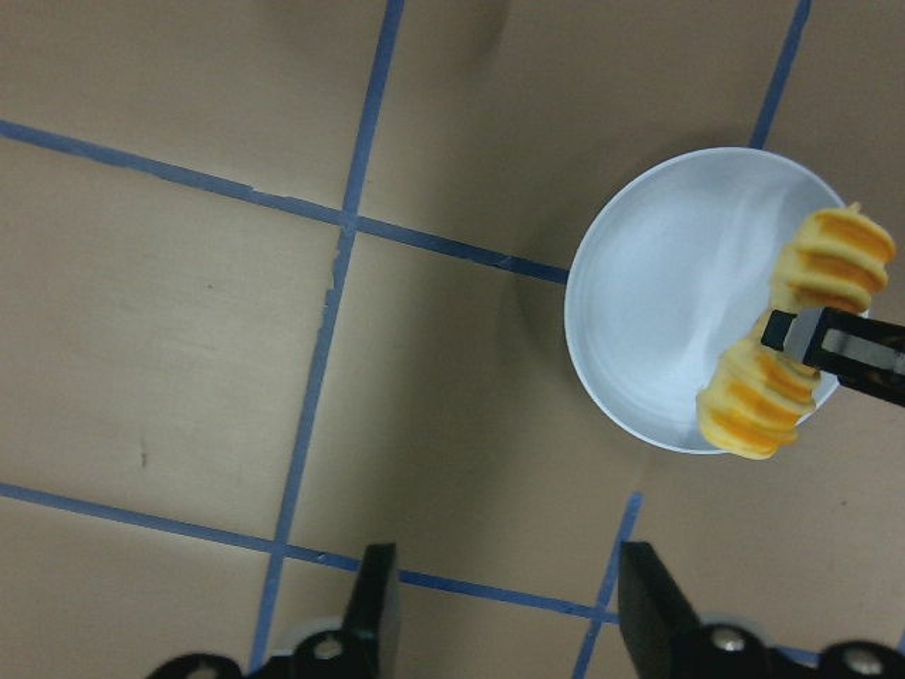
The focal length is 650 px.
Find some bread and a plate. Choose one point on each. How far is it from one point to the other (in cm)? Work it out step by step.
Bread: at (761, 393), depth ≈ 38.0 cm
Plate: at (663, 310), depth ≈ 44.8 cm
Difference across the image ≈ 6.2 cm
Depth difference = 44.8 − 38.0 = 6.8 cm
Distance = √(difference across the image² + depth difference²) = √(6.2² + 6.8²) = 9.2 cm
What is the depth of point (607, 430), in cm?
46.2
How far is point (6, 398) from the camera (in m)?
0.469
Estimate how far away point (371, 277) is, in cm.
45.0
